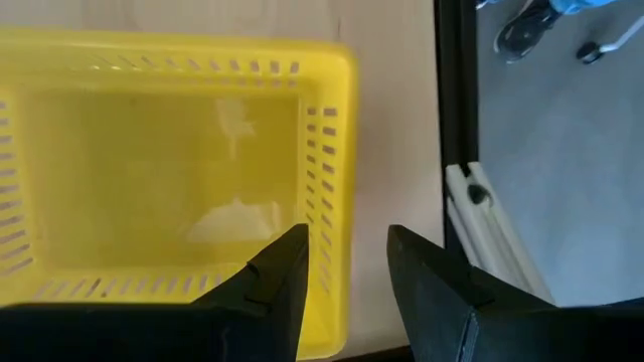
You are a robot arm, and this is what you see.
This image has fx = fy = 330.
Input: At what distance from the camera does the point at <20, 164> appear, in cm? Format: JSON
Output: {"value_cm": 15.0}
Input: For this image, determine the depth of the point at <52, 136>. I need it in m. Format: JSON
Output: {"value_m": 0.151}
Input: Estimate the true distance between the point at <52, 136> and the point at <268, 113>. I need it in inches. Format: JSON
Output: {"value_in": 4.0}
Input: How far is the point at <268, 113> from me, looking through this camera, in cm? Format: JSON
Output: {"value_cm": 16.2}
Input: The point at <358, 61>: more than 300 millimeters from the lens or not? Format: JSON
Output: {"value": false}
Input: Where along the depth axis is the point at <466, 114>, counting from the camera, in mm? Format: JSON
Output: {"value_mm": 179}
